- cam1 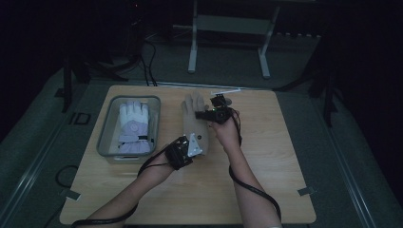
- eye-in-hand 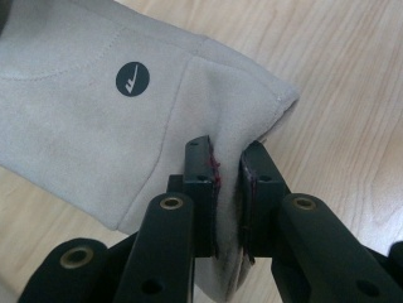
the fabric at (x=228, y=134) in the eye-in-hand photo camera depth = 4.1 inches
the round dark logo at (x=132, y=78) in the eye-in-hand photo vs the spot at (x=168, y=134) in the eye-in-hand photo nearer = the spot at (x=168, y=134) in the eye-in-hand photo
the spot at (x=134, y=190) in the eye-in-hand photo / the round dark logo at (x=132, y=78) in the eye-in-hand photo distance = 2.4 inches
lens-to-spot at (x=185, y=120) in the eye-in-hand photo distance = 4.8 inches
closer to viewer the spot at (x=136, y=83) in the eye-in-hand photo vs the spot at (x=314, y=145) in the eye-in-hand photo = the spot at (x=136, y=83) in the eye-in-hand photo
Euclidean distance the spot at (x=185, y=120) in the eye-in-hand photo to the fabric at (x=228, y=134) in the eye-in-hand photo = 1.0 inches
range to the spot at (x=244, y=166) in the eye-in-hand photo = 3.5 inches
